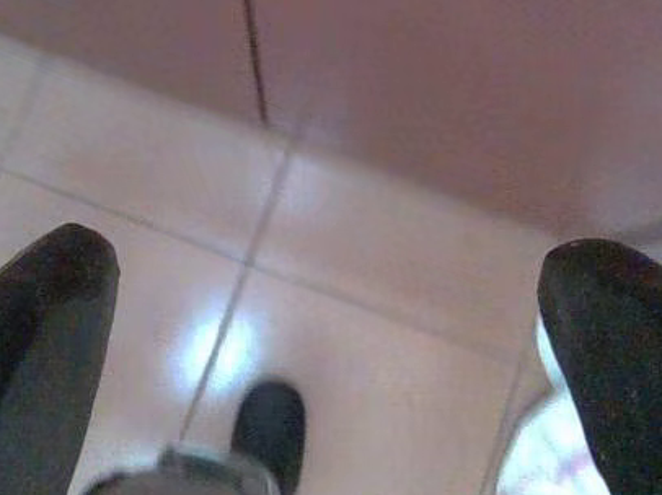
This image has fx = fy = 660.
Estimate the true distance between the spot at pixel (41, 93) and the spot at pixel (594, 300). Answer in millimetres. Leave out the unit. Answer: 713
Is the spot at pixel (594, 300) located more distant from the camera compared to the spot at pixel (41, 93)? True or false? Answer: False
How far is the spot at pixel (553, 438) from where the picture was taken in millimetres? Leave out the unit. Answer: 663
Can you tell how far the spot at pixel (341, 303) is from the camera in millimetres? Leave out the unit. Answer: 678
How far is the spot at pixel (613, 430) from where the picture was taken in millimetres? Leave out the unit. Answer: 84
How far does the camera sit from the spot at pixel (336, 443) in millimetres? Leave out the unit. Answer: 661
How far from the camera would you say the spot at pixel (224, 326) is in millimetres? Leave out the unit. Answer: 679
